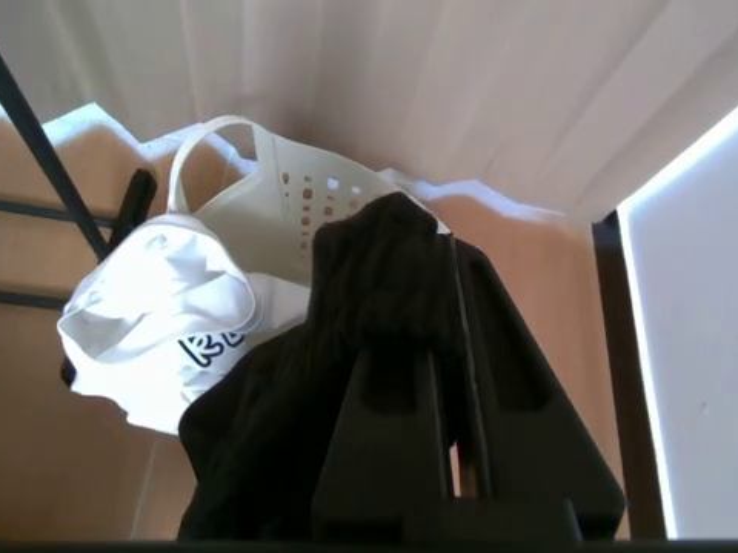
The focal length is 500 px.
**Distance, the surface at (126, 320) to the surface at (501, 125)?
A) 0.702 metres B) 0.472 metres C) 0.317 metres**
A)

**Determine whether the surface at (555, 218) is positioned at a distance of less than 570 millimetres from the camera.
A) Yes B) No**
B)

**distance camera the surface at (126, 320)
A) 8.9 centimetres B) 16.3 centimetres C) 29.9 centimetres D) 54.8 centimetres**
D)

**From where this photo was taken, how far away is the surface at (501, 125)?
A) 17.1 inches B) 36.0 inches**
B)

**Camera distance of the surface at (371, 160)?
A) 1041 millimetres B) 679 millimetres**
A)

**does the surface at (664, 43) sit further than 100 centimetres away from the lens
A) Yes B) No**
B)

